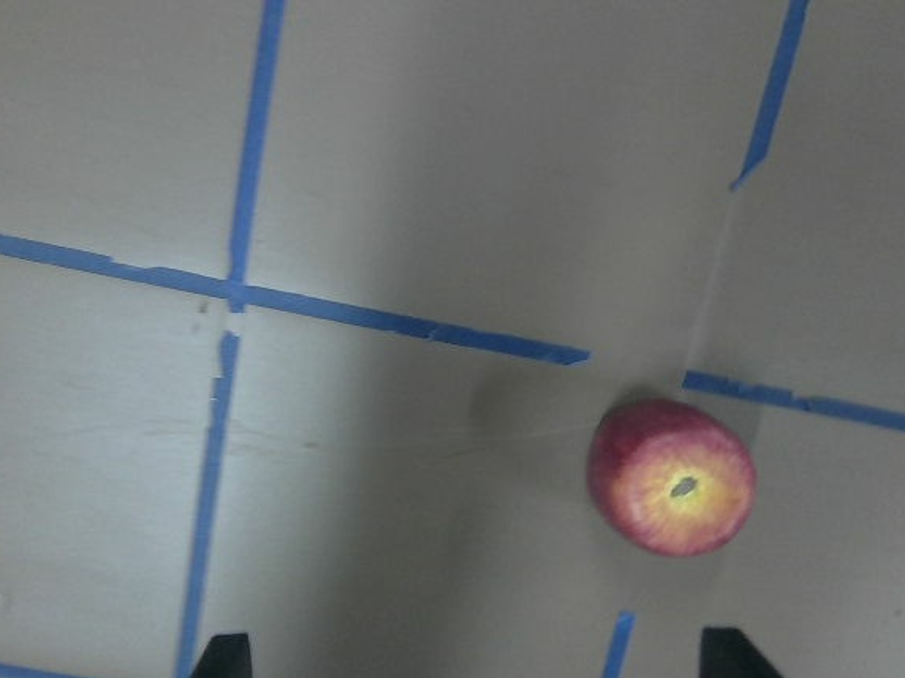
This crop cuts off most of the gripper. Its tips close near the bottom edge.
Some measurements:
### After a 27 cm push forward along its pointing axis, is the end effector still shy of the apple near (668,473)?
No.

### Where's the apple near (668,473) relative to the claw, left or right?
right

